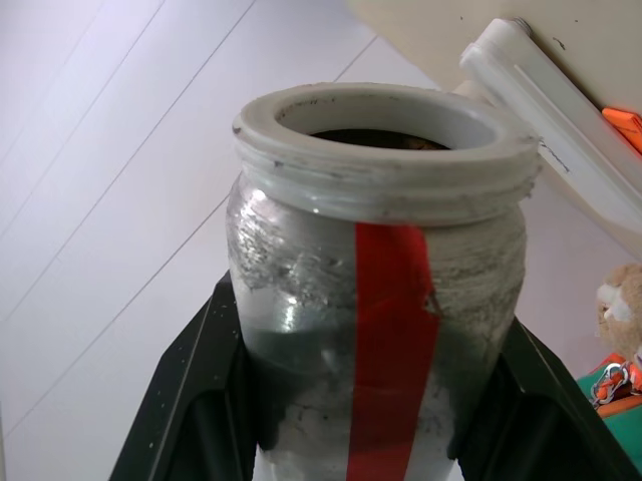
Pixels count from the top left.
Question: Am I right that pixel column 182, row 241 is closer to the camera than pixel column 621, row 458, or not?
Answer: No.

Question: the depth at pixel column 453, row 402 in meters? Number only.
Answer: 0.062

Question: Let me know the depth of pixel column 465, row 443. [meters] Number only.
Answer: 0.070

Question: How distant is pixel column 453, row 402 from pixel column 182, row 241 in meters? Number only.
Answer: 0.773

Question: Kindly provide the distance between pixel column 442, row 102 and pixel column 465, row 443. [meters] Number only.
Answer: 0.060

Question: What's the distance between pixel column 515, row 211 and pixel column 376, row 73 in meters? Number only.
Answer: 0.628

